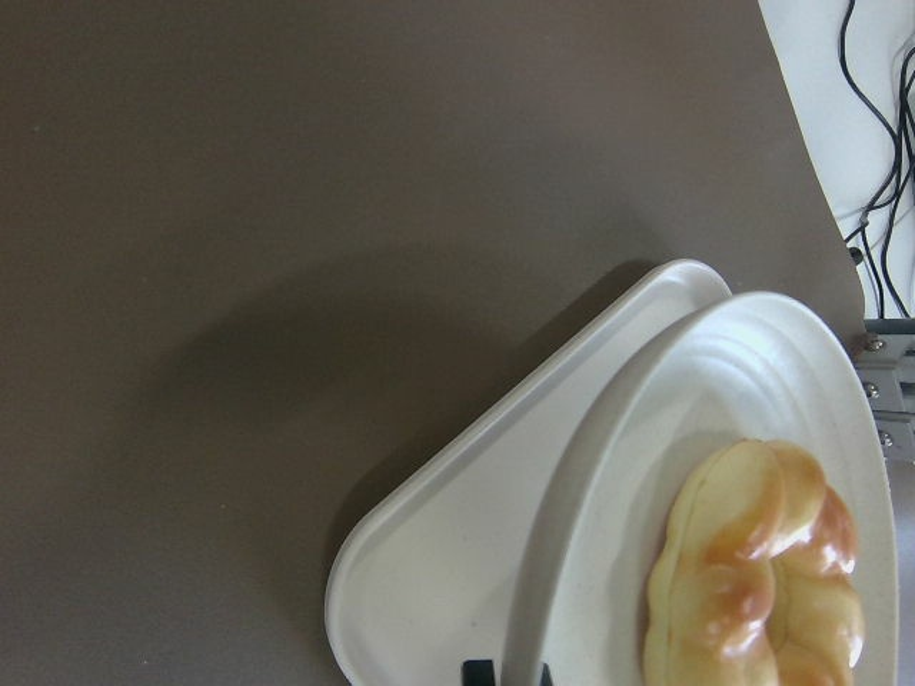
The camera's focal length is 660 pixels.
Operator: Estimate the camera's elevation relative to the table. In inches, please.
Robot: 7.9 in.
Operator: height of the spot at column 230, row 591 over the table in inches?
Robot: 0.0 in.
